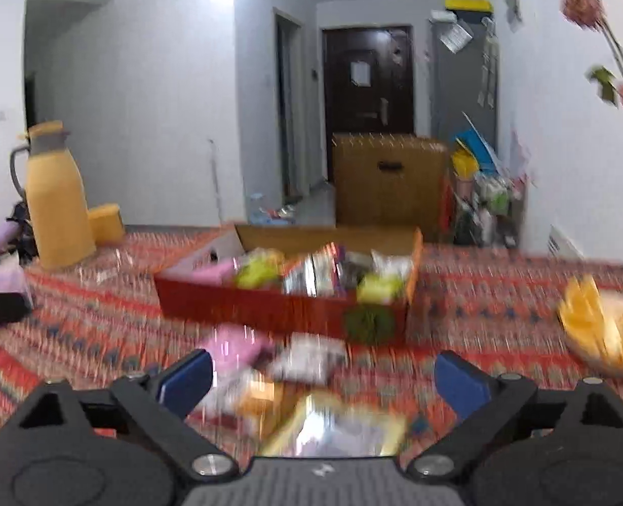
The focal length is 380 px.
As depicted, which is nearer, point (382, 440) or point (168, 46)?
point (382, 440)

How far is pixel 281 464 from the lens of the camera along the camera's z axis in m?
0.06

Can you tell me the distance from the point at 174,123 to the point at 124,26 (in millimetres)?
1195

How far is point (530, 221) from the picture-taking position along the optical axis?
66.10 inches

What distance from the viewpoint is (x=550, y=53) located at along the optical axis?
47.33 inches

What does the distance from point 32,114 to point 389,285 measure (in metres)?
4.93

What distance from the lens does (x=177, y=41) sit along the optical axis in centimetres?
265.9

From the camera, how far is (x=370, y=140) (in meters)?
1.25

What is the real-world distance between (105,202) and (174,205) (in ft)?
3.18

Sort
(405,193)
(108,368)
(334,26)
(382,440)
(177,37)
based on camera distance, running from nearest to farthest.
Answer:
(382,440) < (108,368) < (405,193) < (177,37) < (334,26)

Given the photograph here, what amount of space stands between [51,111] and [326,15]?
3587 mm

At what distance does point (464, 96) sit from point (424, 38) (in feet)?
6.56

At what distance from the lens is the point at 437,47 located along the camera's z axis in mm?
2545

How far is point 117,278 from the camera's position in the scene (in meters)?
0.63

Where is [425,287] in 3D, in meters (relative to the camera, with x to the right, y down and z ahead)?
(0.168, 0.051, 0.539)

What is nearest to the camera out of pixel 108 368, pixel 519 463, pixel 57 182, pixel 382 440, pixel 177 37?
pixel 519 463

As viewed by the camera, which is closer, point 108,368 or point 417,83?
point 108,368

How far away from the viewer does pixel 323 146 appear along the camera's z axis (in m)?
4.91

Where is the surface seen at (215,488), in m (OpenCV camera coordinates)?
(-0.015, 0.036, 0.049)

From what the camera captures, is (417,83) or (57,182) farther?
(417,83)

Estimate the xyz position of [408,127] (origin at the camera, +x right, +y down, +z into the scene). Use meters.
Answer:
(1.223, -1.611, 4.514)

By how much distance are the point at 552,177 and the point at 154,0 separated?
3.31m

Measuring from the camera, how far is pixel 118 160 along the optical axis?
3268mm
